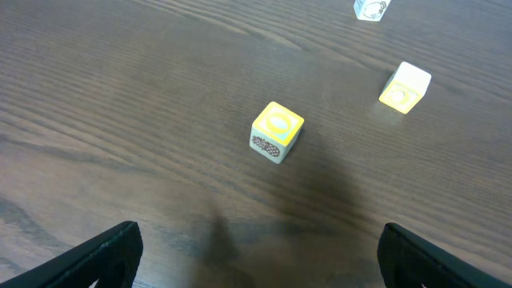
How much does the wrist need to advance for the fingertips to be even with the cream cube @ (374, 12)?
Around 28.2 centimetres forward.
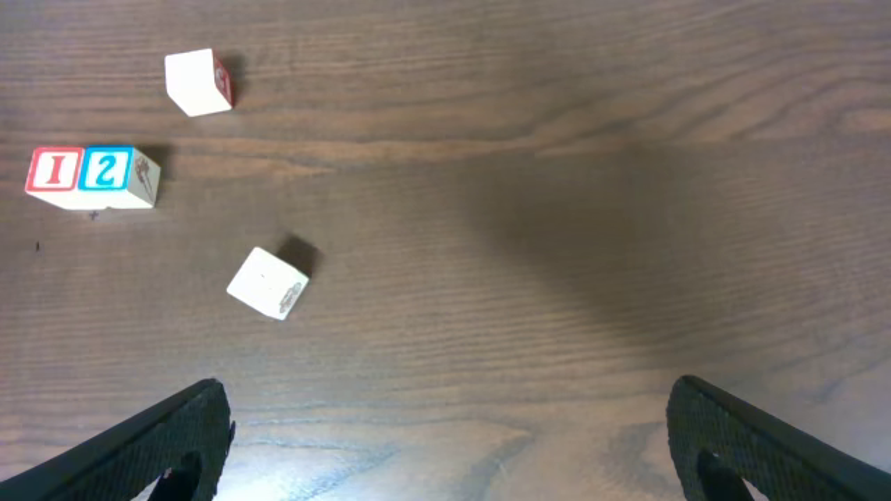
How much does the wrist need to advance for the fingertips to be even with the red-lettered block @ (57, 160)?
Around 19.6 centimetres forward.
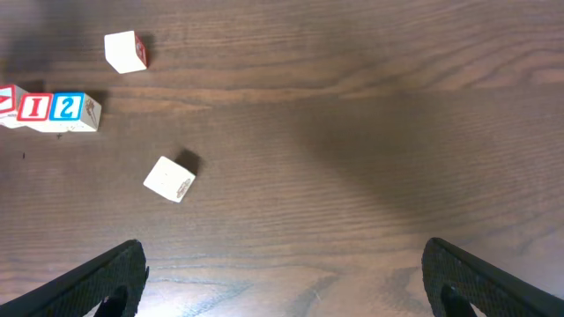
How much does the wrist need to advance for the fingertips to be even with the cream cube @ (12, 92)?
Around 20.1 centimetres forward.
